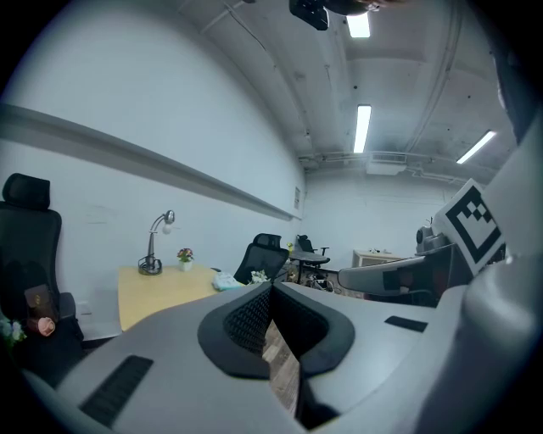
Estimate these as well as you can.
Input: How far is pixel (190,202) from where the picture was taken?
Output: Roughly 1.08 m from the viewpoint.
Input: What's the range from the camera to pixel (189,114)?
Output: 0.79 m.
Input: I need to know which is nearer the camera, pixel (252,203) or pixel (285,152).
Output: Pixel (252,203) is closer.
Input: delta depth pixel (355,167) vs pixel (313,147)?
Output: Approximately 0.50 m.
